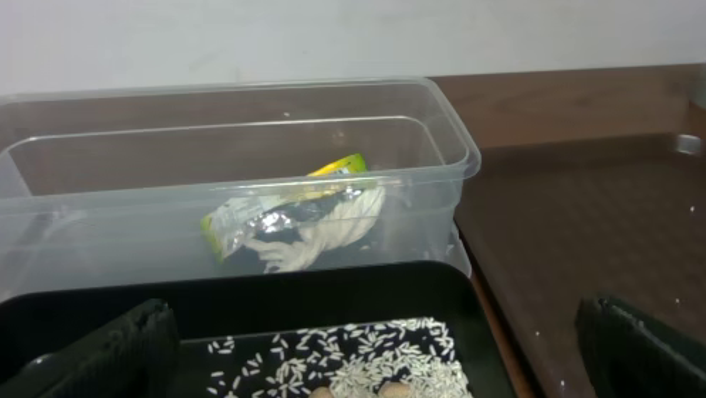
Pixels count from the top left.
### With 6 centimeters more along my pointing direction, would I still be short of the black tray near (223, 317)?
yes

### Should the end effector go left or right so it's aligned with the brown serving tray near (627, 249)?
right

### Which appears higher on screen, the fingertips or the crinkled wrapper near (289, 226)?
the crinkled wrapper near (289, 226)

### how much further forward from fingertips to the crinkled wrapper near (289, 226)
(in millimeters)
about 142 millimeters

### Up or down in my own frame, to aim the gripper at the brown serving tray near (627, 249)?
down

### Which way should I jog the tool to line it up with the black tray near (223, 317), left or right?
left

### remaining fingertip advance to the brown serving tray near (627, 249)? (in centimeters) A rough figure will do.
about 20 centimeters

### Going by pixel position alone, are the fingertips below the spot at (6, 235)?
yes

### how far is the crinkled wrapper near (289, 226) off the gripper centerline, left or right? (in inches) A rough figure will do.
left 2 inches

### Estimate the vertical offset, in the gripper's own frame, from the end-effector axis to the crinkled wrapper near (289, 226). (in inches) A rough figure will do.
down 3 inches

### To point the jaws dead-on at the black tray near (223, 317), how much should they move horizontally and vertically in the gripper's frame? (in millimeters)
left 86 millimeters, down 127 millimeters

